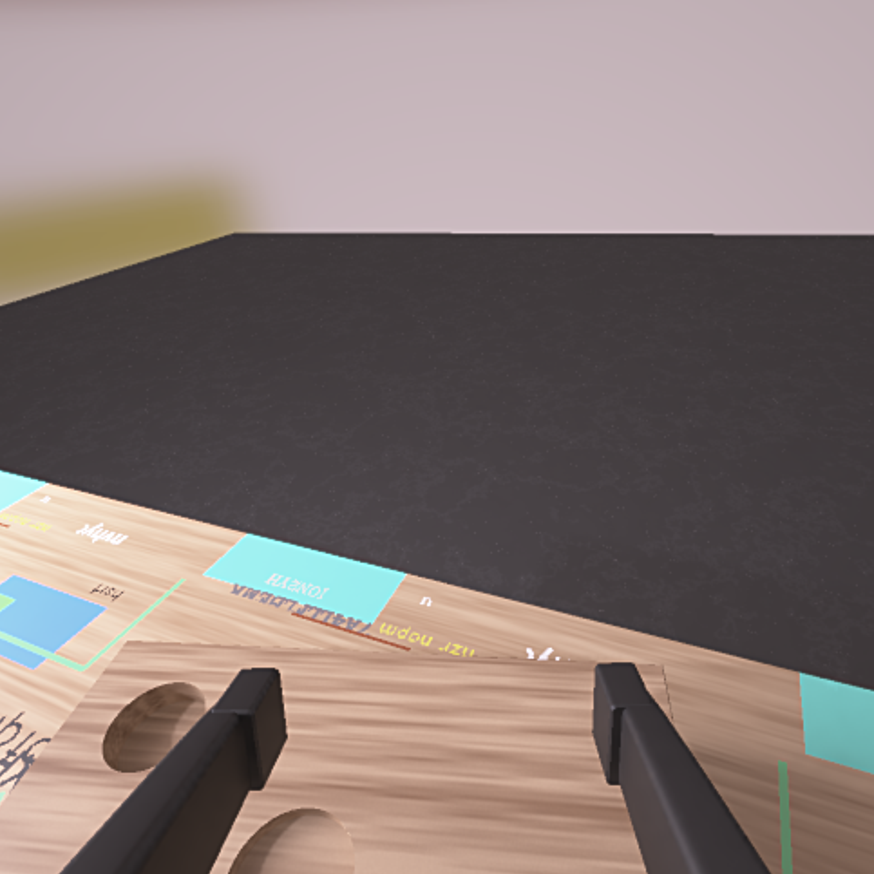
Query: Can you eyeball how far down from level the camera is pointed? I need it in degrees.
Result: 30 degrees
